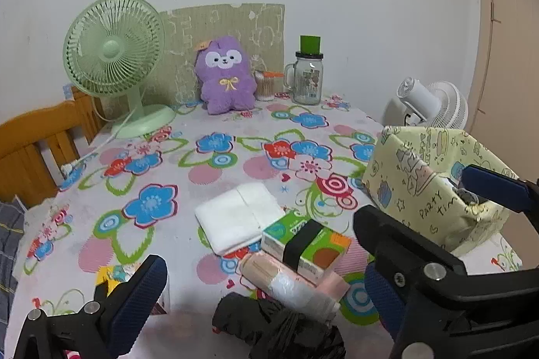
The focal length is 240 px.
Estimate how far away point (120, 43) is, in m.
0.318
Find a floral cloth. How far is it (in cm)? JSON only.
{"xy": [131, 200], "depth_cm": 30.9}
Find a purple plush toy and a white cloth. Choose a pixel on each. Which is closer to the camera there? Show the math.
Purple plush toy: at (223, 69), depth: about 51.5 cm
White cloth: at (232, 220), depth: about 25.3 cm
Compare the depths: 25.3 < 51.5
Closer: white cloth
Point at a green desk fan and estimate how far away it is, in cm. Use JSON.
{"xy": [114, 45], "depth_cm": 31.3}
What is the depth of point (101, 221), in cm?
27.5
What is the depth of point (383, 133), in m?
0.254
